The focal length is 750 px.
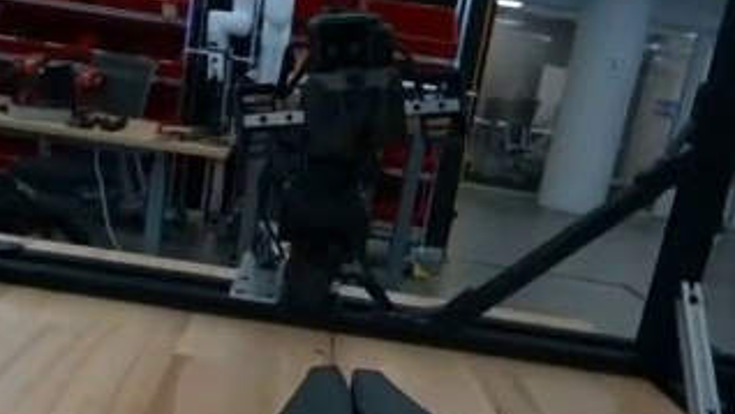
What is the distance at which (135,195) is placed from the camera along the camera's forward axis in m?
3.242

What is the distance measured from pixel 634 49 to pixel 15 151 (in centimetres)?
386.4

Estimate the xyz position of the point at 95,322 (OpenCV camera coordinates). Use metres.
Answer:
(-0.254, 0.107, 0.670)

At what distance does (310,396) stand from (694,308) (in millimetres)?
731

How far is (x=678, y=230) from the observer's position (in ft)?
2.478

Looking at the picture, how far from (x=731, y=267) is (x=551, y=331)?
452.5 cm

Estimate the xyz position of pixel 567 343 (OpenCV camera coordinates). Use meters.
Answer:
(0.210, 0.146, 0.806)

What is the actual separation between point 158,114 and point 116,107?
1.585ft

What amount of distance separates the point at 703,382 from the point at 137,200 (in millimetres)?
2891

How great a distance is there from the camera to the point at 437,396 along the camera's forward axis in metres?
0.641

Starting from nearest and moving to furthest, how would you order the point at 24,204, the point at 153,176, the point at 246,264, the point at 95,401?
1. the point at 95,401
2. the point at 246,264
3. the point at 24,204
4. the point at 153,176

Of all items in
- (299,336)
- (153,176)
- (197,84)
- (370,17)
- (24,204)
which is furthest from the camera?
(197,84)

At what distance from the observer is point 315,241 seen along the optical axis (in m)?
0.747

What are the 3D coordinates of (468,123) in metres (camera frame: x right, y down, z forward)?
(0.080, -0.066, 0.633)

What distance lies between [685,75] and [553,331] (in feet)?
16.137

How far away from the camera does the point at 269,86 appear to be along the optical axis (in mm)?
597

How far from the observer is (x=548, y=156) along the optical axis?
17.149ft

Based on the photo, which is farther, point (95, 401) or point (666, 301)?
point (666, 301)

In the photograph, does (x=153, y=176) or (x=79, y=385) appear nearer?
(x=79, y=385)

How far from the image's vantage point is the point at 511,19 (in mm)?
5121

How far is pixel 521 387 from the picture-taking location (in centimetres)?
70.2

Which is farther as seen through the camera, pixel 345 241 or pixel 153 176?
pixel 153 176

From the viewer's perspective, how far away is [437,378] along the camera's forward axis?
26.93 inches
